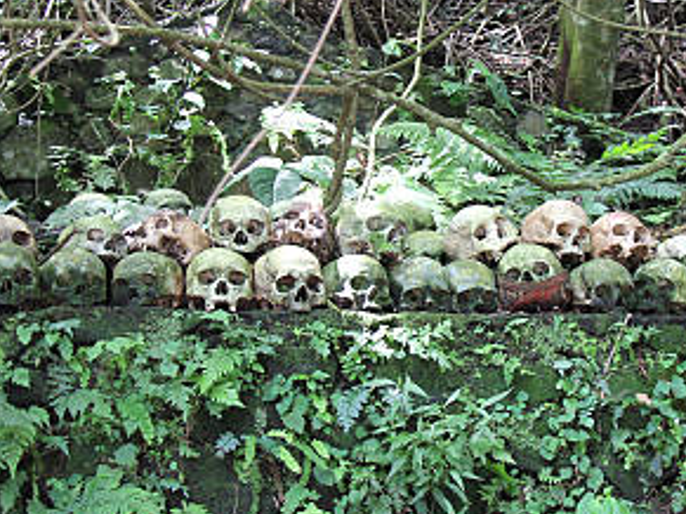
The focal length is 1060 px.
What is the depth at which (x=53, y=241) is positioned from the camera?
4828 mm

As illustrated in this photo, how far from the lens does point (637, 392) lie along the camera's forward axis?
4087 millimetres

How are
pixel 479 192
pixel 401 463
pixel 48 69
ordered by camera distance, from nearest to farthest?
pixel 401 463
pixel 479 192
pixel 48 69

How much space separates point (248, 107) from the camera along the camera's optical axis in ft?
20.3

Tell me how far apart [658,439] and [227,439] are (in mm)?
1661

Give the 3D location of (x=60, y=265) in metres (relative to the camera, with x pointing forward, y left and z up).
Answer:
(3.99, 1.04, -0.03)

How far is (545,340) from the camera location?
412 cm

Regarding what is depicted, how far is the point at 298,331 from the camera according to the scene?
4008 millimetres

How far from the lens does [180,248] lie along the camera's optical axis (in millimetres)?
4197

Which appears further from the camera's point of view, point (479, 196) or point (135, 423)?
point (479, 196)

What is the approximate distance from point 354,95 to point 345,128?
1.32 ft

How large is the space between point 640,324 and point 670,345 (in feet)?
0.49

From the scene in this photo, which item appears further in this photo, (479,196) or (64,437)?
(479,196)

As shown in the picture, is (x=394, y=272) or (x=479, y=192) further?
(x=479, y=192)

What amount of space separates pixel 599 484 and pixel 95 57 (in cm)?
382

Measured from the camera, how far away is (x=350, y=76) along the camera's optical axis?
3451mm

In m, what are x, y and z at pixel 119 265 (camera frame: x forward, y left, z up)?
(4.06, 0.84, -0.03)

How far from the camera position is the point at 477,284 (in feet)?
13.6

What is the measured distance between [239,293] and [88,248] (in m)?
0.62

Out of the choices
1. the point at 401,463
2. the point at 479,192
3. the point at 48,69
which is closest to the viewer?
the point at 401,463

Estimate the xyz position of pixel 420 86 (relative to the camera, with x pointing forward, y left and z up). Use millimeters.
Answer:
(6666, -494, 1076)

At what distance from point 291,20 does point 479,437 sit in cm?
355

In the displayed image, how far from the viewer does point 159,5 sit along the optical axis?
684 centimetres
